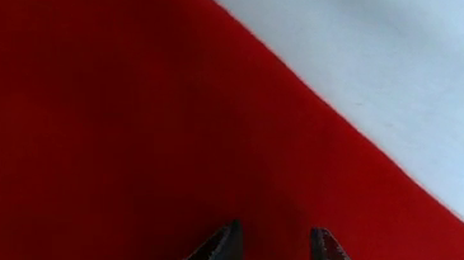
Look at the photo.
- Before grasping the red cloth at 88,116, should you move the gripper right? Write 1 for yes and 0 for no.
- 0
